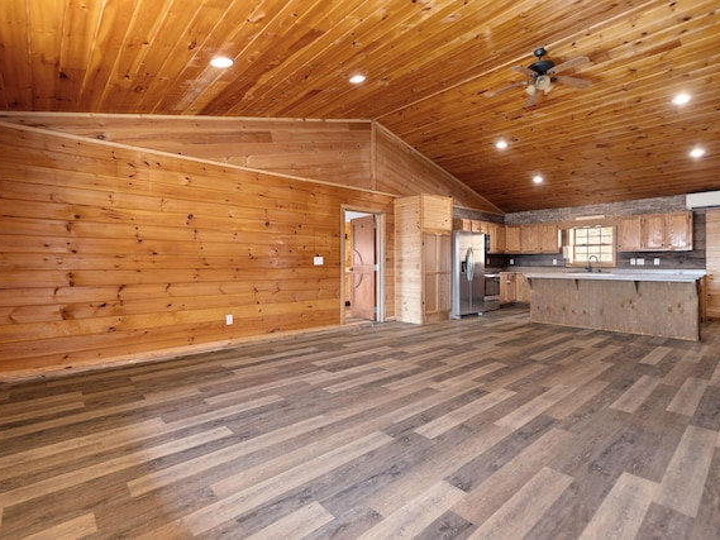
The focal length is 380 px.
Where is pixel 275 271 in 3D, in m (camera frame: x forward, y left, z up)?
(5.48, 1.22, -0.02)

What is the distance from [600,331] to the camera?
5.77 metres

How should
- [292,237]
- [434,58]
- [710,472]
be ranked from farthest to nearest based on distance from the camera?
[292,237]
[434,58]
[710,472]

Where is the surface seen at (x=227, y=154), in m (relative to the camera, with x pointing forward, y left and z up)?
(5.02, 1.74, 1.51)

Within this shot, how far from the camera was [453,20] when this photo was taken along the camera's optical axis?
3459 mm

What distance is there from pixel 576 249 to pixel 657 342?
423 cm

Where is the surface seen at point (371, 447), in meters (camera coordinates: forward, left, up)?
(2.34, -0.07, -1.09)

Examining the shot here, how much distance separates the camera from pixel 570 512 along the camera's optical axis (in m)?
1.69

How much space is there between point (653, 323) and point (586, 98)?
132 inches

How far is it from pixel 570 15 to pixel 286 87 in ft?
9.83

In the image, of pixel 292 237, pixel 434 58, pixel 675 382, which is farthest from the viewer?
pixel 292 237

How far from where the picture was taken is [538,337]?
5458mm

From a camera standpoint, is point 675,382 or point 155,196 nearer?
point 675,382

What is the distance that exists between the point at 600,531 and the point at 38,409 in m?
3.84

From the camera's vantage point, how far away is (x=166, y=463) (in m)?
2.19

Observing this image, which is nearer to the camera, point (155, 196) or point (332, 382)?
point (332, 382)

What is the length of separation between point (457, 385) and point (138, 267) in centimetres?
370

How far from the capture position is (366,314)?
7.19m

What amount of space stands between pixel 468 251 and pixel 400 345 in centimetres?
324

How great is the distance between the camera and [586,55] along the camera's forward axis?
13.8ft

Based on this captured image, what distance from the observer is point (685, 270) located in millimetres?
7226

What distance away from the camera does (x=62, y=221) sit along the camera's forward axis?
395 centimetres

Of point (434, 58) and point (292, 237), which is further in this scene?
point (292, 237)
